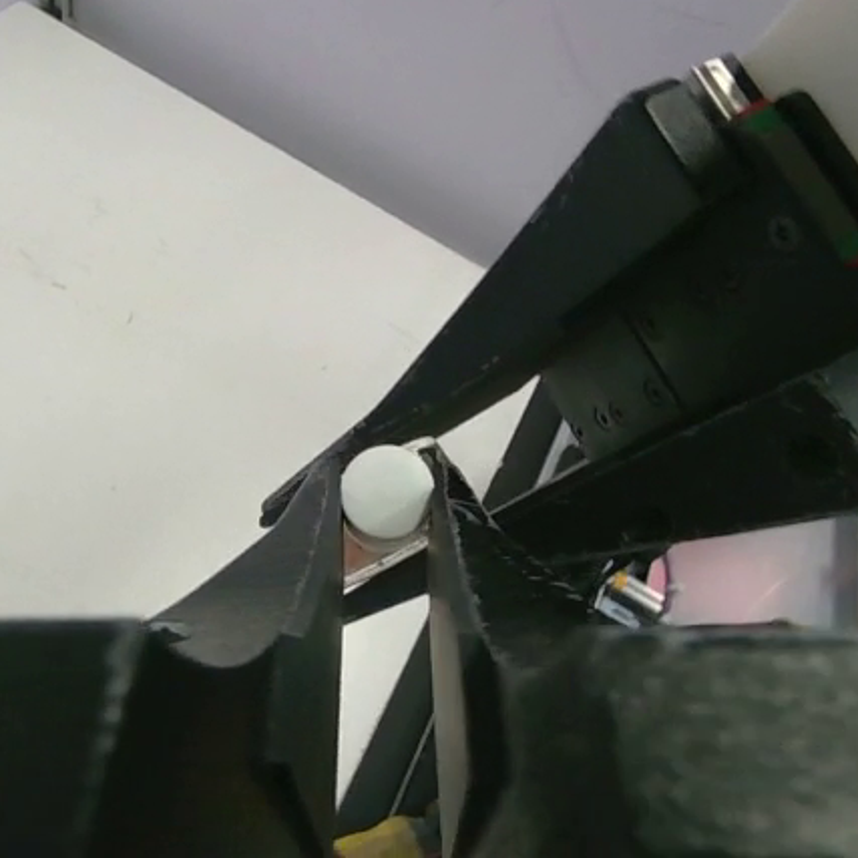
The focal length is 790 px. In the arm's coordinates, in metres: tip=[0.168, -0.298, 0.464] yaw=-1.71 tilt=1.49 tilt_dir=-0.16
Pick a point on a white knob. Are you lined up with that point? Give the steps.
White knob: at (386, 489)
Going straight down, the gripper lands at: (196, 795)
Error right in the picture ≈ -0.004 m
Error up in the picture ≈ -0.008 m (measured parallel to the ground, though from here the point appears above the landing spot)
Picture right, in the arm's axes = (cos(yaw), sin(yaw)) = (cos(-1.71), sin(-1.71)) = (-0.139, -0.990)
Picture up, in the arm's axes = (-sin(yaw), cos(yaw)) = (0.990, -0.139)
Move = error right × picture right + error up × picture up = -0.004 × (-0.139, -0.990) + (-0.008) × (0.990, -0.139) = (-0.007, 0.005) m
Goal = tip + move = (0.168, -0.298) + (-0.007, 0.005) = (0.161, -0.293) m
Distance to move = √((-0.007)² + 0.005²) = 0.009 m
Lined up (within 0.02 m)? 0.009 < 0.02, so yes
